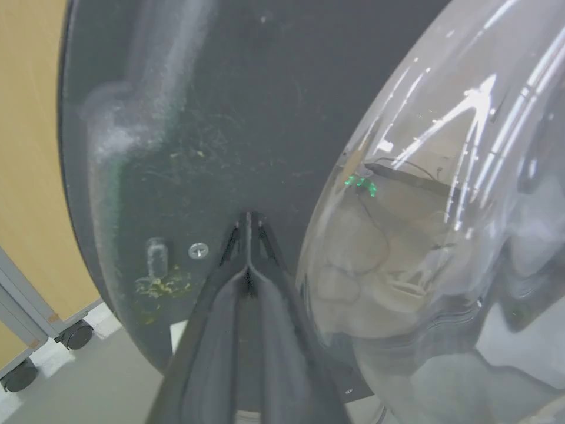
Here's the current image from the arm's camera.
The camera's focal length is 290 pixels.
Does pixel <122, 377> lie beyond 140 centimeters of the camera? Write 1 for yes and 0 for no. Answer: 0
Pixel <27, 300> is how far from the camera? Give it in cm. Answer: About 51.6 centimeters.
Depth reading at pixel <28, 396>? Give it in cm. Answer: About 54.7 centimeters.
